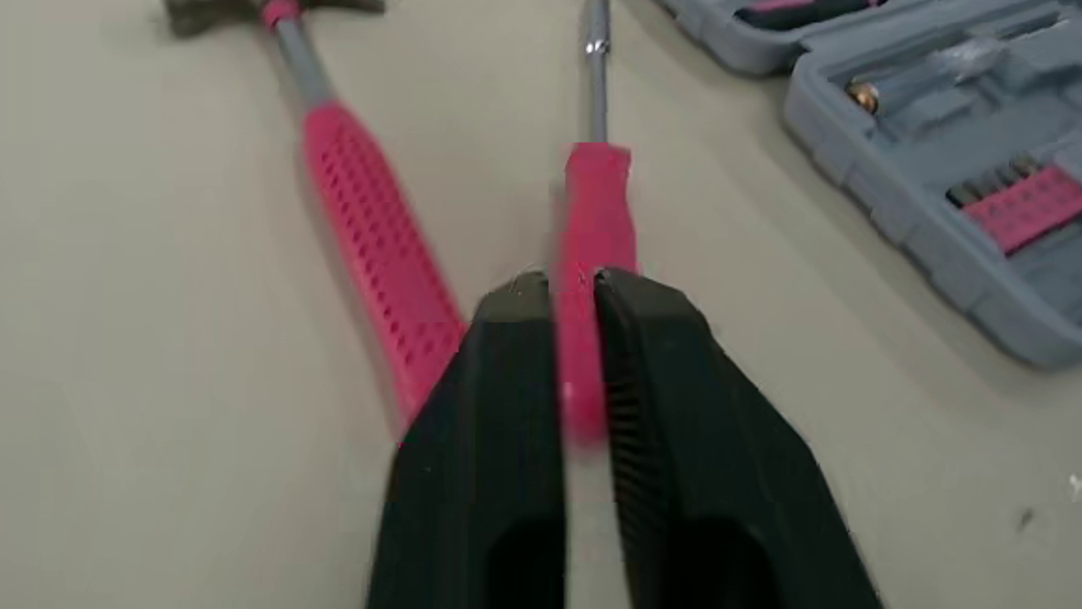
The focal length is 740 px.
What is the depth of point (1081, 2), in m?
0.281
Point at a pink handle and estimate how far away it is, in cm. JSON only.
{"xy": [416, 317], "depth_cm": 16.5}
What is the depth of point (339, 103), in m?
0.213
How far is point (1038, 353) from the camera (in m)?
0.180
